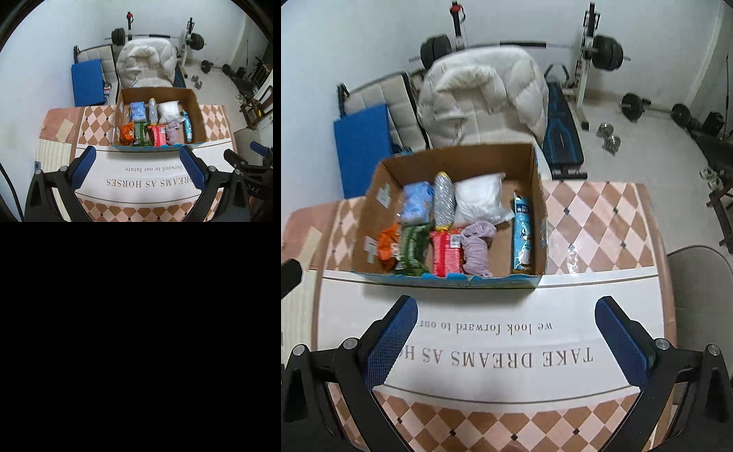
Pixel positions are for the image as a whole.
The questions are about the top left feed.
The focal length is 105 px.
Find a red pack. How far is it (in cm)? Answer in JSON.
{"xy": [158, 134], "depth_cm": 41.5}
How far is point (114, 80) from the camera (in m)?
1.08
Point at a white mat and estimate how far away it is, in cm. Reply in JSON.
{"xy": [136, 172], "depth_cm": 38.4}
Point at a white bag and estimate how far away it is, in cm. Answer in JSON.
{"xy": [168, 110], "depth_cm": 44.1}
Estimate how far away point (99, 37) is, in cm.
128.3
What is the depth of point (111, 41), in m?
1.54
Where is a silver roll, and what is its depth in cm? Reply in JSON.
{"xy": [152, 110], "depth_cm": 46.3}
